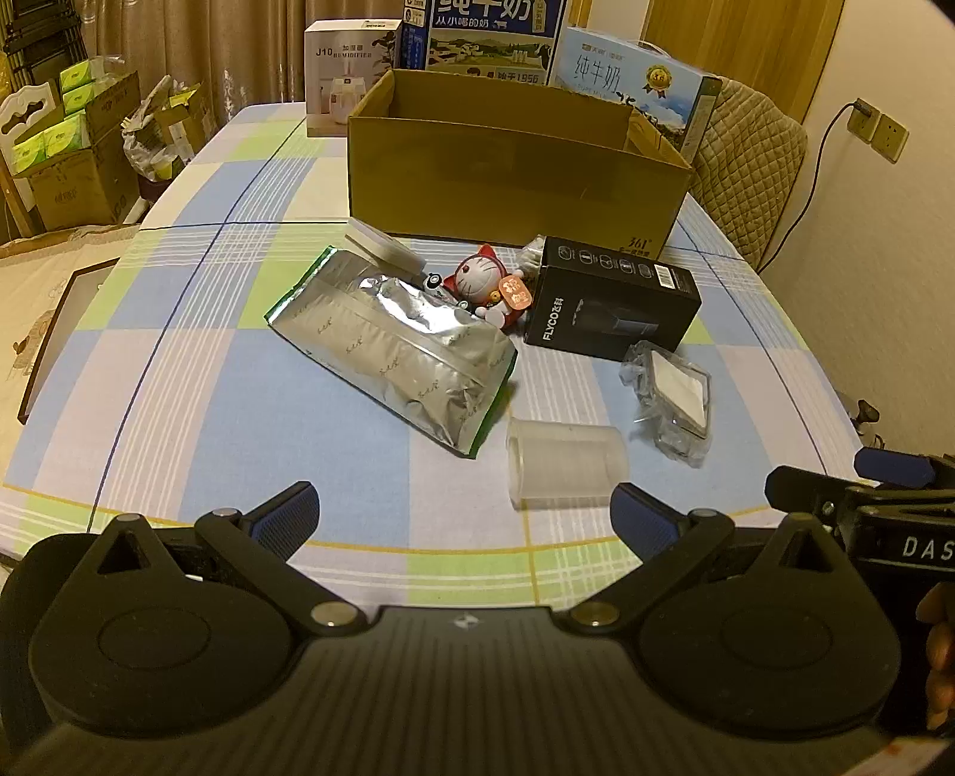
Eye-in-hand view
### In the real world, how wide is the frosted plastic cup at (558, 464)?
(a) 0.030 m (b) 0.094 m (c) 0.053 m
c

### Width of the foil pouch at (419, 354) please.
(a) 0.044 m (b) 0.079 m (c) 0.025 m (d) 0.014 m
b

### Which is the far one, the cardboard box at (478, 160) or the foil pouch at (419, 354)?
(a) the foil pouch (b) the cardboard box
b

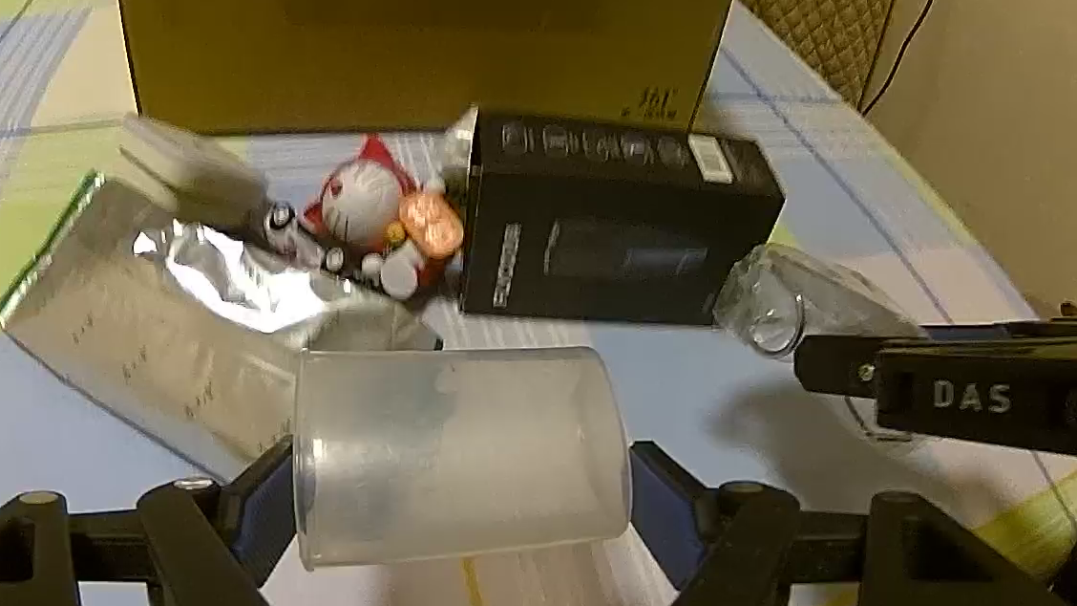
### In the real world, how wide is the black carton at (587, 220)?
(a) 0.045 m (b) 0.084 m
b

